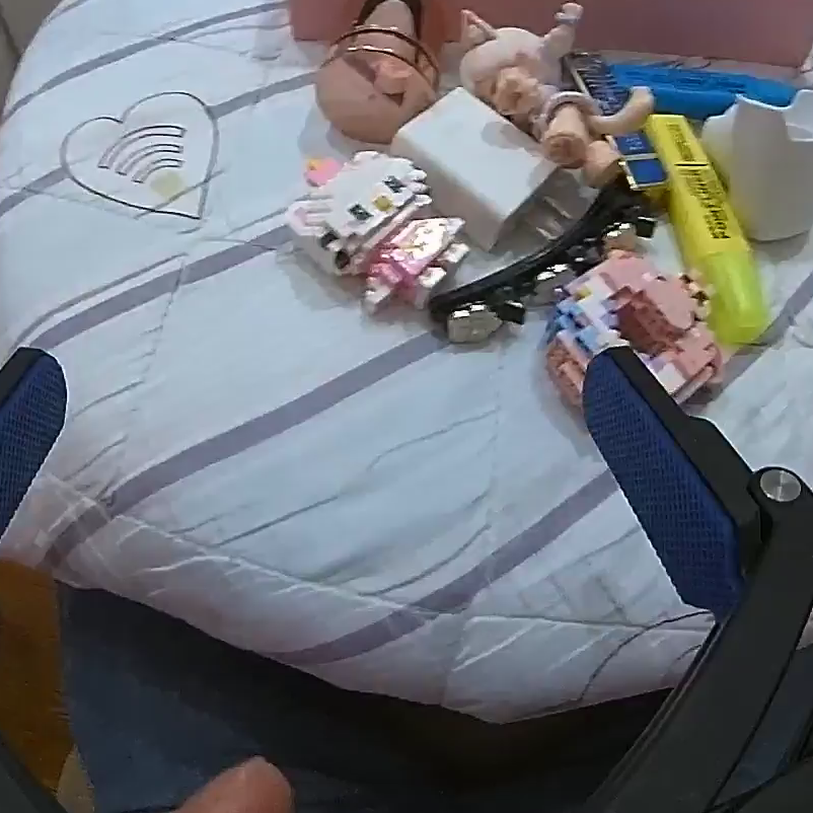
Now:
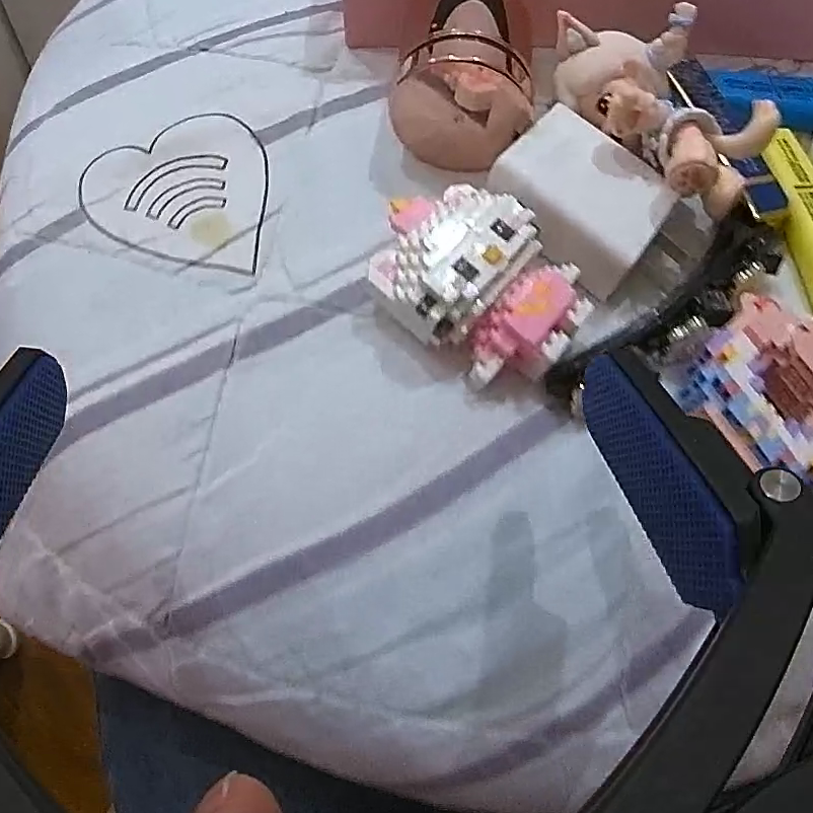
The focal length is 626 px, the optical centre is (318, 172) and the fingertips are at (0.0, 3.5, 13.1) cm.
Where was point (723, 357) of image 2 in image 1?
[578, 295]
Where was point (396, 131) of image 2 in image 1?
[322, 108]
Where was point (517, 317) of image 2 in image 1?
[402, 254]
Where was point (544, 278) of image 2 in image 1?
[428, 225]
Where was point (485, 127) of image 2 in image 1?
[400, 106]
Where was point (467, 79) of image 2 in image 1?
[387, 67]
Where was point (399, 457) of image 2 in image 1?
[305, 363]
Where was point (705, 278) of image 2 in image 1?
[578, 235]
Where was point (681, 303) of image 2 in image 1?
[553, 253]
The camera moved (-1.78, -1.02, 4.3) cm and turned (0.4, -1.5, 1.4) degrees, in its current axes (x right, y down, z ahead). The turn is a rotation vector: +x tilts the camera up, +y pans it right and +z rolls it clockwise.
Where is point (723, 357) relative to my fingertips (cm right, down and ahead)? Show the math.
Same point in image 1: (578, 295)
Lens distortion: too large to triangulate
Depth by eye ≈ 12.6 cm
Right of the camera ≈ 10.0 cm
Down from the camera ≈ 4.6 cm
Offset = (right, down, depth) - fingertips = (10.0, 4.6, 12.6) - (0.0, 3.5, 13.1) = (10.0, 1.1, -0.5) cm
If I closed now, would that point be between the fingertips? no
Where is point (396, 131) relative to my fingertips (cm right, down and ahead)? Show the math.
Same point in image 1: (322, 108)
Lens distortion: small
Without the rotation = (322, 108) rotated by (-0.4, 1.5, -1.4) degrees = (337, 112)
Disparity in x = 337 - 396 = -59 px
Pixels from centre = 337 - 318 = 19 px
Depth = (focal length * move right - pixels from centre * move ahead) / disparity = (626 * (-1.78) - 19 * 4.3) / (-59) = (-1114.28 - 81.7) / (-59) = -1195.98 / (-59) = 20.3 cm
Right of the camera = (x - centre x) * depth / focal length = (396 - 318) * 20.3 / 626 = 2.5 cm
Down from the camera = (y - centre y) * depth / focal length = (131 - 172) * 20.3 / 626 = -1.3 cm
Offset = (right, down, depth) - fingertips = (2.5, -1.3, 20.3) - (0.0, 3.5, 13.1) = (2.5, -4.8, 7.2) cm
If I closed now, would that point be between the fingertips? no
